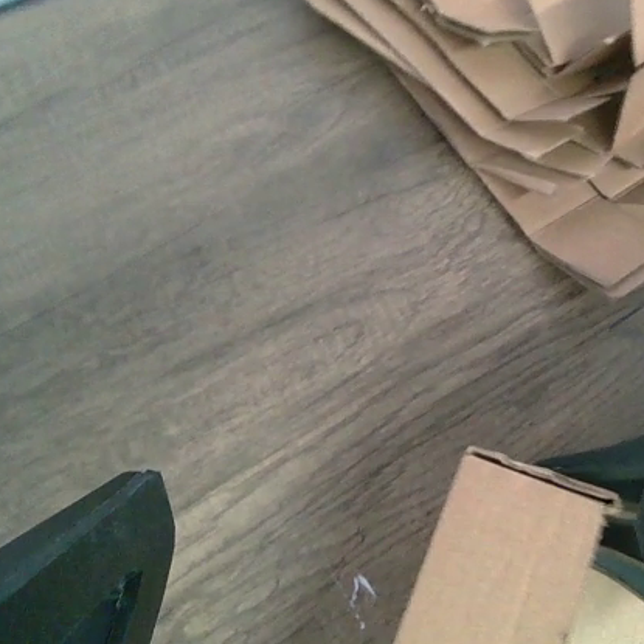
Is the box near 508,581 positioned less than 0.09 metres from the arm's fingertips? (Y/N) N
